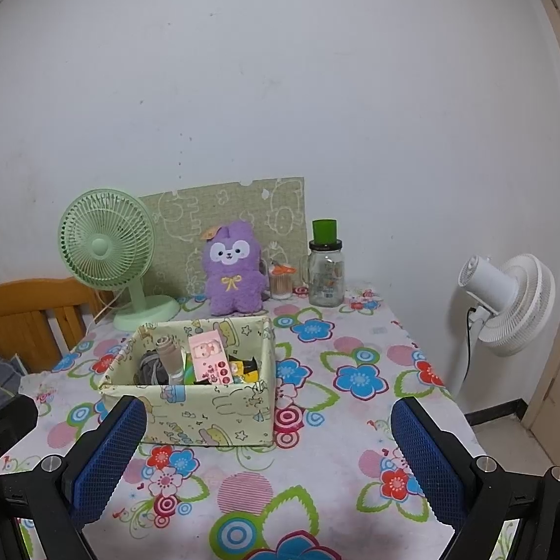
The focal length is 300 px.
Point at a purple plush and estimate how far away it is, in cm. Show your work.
Location: (230, 257)
Edge pixels: (204, 271), (259, 265)
Apparent size = sqrt((259 - 204)^2 + (271 - 265)^2) = 55 px
Real size ≈ 12.6 cm
Depth = focal length * real size / apparent size = 300 * 12.6 / 55 = 68.7 cm
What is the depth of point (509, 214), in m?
0.687
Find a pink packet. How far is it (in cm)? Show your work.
Location: (209, 357)
Edge pixels: (193, 363), (226, 355)
Apparent size = sqrt((226 - 193)^2 + (363 - 355)^2) = 34 px
Real size ≈ 4.1 cm
Depth = focal length * real size / apparent size = 300 * 4.1 / 34 = 36.2 cm
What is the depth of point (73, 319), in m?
0.811
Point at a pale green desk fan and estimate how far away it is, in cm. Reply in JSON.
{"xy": [104, 237], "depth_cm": 51.3}
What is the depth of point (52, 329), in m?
0.854
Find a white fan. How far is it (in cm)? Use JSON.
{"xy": [514, 294], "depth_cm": 58.0}
